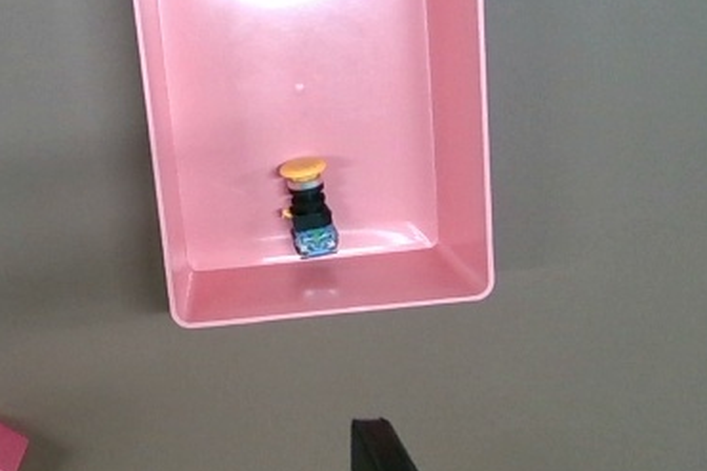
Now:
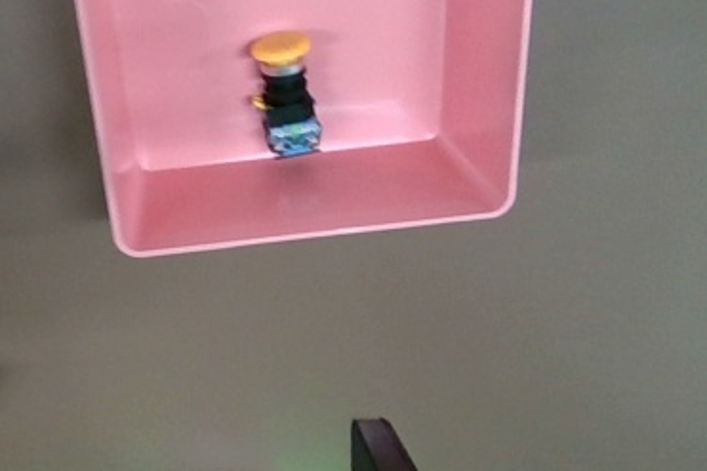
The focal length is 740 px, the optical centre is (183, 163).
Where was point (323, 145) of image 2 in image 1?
[339, 249]
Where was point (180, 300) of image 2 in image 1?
[223, 388]
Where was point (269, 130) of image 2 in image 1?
[296, 235]
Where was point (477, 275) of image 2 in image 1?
[483, 371]
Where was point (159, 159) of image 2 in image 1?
[206, 260]
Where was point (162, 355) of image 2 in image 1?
[207, 441]
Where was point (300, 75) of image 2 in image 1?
[318, 189]
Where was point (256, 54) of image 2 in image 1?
[283, 173]
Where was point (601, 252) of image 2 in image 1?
[592, 352]
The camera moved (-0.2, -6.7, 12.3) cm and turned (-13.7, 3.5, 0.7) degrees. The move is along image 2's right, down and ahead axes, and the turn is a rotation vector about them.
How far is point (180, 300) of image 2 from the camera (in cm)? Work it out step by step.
Same point in image 1: (223, 388)
Lens distortion: small
Without the rotation = (223, 388) rotated by (13.7, -3.5, -0.7) degrees = (178, 204)
Shift in y = 204 - 300 = -96 px
Pixels from centre = 204 - 163 = 41 px
Depth = (focal length * move down - pixels from centre * move ahead) / shift = (740 * (-6.7) - 41 * 12.3) / (-96) = (-4958 - 504.3) / (-96) = -5462.3 / (-96) = 56.9 cm
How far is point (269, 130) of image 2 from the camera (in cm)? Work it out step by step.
Same point in image 1: (296, 235)
Lens distortion: small
Without the rotation = (296, 235) rotated by (13.7, -3.5, -0.7) degrees = (250, 56)
Shift in y = 56 - 130 = -74 px
Pixels from centre = 56 - 163 = -107 px
Depth = (focal length * move down - pixels from centre * move ahead) / shift = (740 * (-6.7) - (-107) * 12.3) / (-74) = (-4958 - (-1316.1)) / (-74) = -3641.9 / (-74) = 49.2 cm
